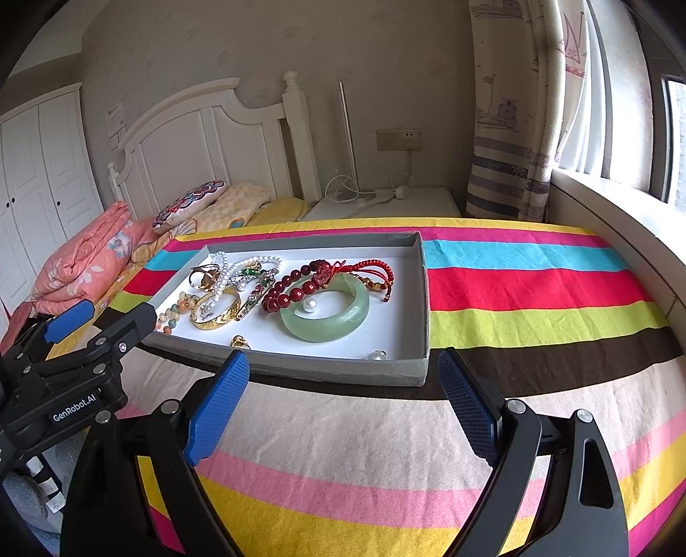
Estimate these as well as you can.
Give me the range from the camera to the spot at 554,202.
The spot at 554,202 sits about 42.7 centimetres away.
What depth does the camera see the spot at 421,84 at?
Around 76.2 centimetres.
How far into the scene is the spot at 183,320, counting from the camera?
The camera is 25.4 centimetres from the spot at 183,320.
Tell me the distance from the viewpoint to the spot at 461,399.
Depth: 8.2 centimetres.
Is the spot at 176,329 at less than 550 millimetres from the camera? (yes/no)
Yes
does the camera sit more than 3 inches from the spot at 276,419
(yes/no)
Yes
